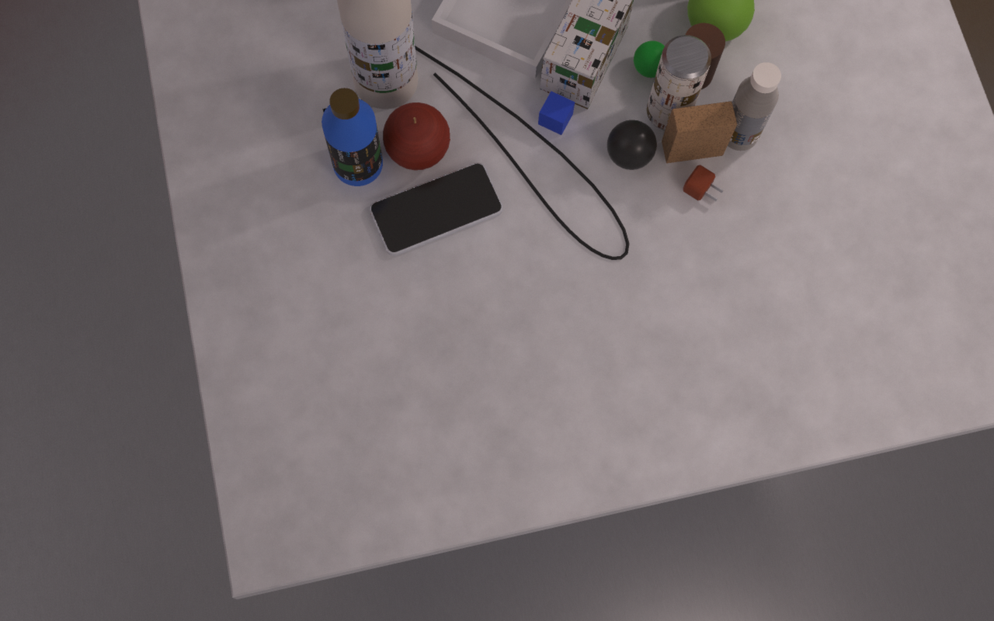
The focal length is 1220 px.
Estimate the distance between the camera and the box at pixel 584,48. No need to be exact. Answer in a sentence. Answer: Relative to the camera, the box at pixel 584,48 sits at a depth of 1.4 m.
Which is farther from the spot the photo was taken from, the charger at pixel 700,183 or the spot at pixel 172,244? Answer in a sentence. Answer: Measured from the camera, the farther of the charger at pixel 700,183 and the spot at pixel 172,244 is the spot at pixel 172,244.
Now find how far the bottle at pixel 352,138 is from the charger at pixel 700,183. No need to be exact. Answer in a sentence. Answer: From the charger at pixel 700,183 to the bottle at pixel 352,138 it is 0.4 m.
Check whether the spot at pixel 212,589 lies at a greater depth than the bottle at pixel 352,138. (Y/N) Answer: Y
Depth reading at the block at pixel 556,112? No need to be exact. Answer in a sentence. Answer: Looking through the camera, the block at pixel 556,112 is about 1.4 m away.
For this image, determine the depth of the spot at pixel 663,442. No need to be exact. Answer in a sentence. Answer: By my estimate, the spot at pixel 663,442 is 1.3 m from the camera.
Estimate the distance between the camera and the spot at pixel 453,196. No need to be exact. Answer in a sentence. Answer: The distance between the lens and the spot at pixel 453,196 is 1.4 m.
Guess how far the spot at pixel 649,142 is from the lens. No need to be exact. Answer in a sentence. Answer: The scene depth at the spot at pixel 649,142 is 1.4 m.
